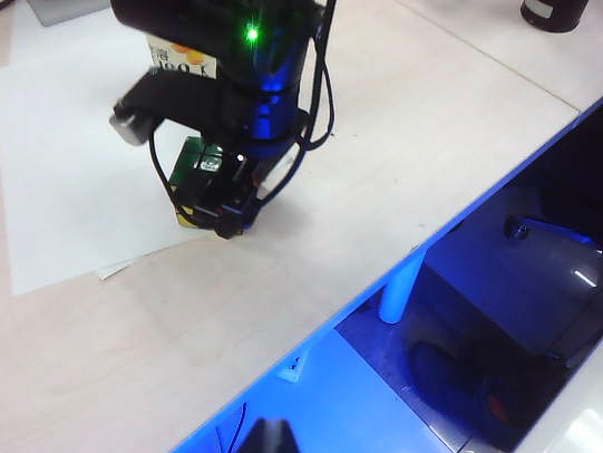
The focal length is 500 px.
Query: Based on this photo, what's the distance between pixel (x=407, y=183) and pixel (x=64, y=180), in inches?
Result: 12.8
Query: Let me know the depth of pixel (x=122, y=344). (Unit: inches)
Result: 15.5
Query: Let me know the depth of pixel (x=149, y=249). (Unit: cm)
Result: 44.2
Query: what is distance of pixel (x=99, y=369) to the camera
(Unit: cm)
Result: 38.4
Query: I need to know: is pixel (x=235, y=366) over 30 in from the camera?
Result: No.
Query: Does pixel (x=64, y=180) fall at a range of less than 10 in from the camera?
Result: No.
